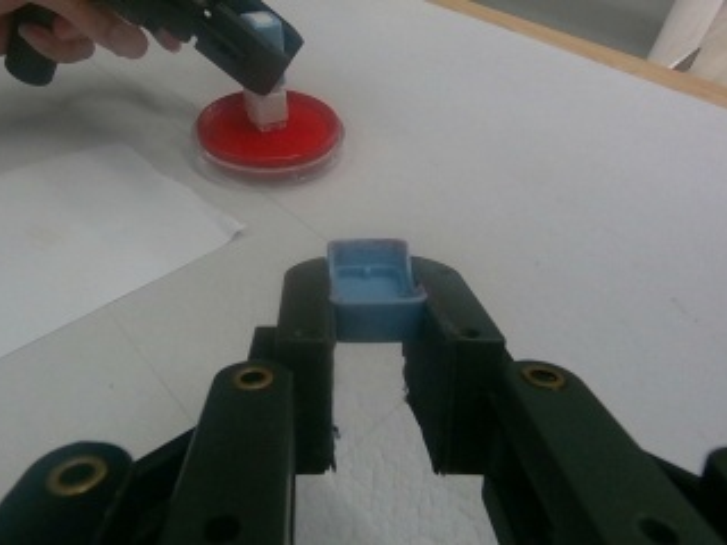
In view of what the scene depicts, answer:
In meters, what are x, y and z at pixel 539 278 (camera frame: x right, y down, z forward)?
(0.075, 0.002, 0.218)

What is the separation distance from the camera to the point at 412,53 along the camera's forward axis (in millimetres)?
374

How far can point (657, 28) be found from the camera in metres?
1.502

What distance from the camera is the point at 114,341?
0.171 metres

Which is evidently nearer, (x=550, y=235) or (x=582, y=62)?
(x=550, y=235)

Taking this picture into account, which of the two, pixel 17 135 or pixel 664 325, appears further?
pixel 17 135

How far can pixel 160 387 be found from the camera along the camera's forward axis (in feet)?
0.528

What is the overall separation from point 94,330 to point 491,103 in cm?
27.2

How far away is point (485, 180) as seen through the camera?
265 mm

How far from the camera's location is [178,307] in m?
0.185

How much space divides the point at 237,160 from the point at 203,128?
0.034 meters

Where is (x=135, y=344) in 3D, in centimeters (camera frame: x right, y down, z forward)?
(-8.2, 2.6, 17.2)

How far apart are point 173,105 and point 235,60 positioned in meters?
0.092

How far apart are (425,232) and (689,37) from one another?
76.69 inches

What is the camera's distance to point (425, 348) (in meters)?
0.087

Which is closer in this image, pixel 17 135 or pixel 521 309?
pixel 521 309

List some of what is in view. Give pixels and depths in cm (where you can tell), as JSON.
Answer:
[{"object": "small blue cap", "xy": [371, 282]}, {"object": "stamp", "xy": [269, 110], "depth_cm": 24.7}]

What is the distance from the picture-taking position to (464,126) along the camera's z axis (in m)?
0.304
